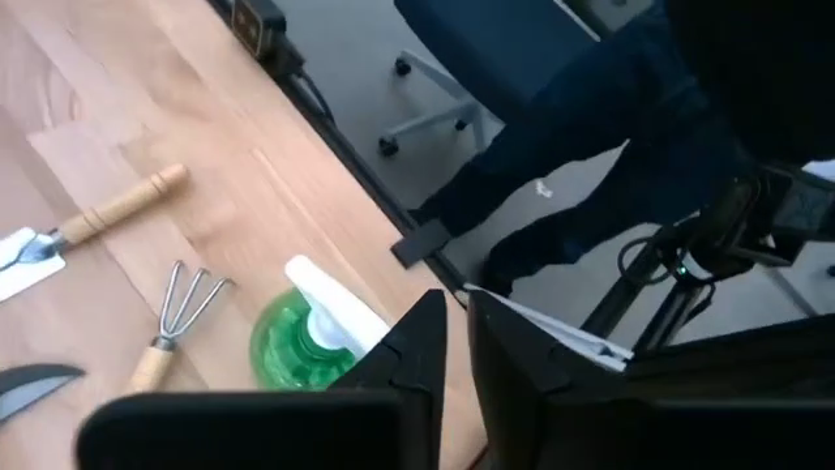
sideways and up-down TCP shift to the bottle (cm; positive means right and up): -6, -6
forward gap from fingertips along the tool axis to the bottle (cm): 9
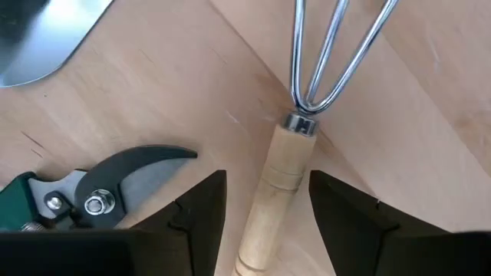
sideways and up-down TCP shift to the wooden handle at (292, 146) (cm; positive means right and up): 1, 2
